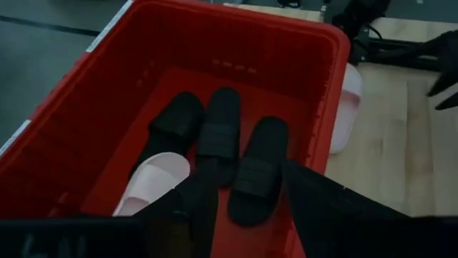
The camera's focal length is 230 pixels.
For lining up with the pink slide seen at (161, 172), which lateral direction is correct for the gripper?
Left
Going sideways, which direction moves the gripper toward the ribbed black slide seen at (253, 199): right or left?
Right
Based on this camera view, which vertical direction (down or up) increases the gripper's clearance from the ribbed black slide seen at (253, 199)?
Up
